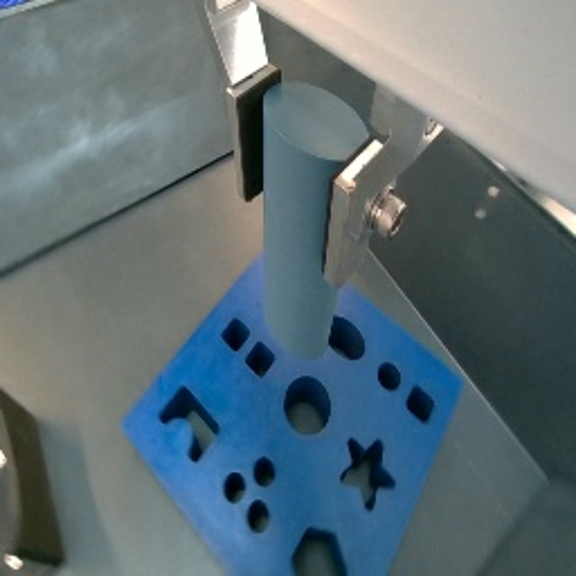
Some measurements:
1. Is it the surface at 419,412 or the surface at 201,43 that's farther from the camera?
the surface at 201,43
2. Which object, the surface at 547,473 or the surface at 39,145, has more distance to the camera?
the surface at 39,145
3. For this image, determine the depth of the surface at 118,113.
0.476m
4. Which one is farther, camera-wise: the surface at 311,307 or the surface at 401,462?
the surface at 401,462
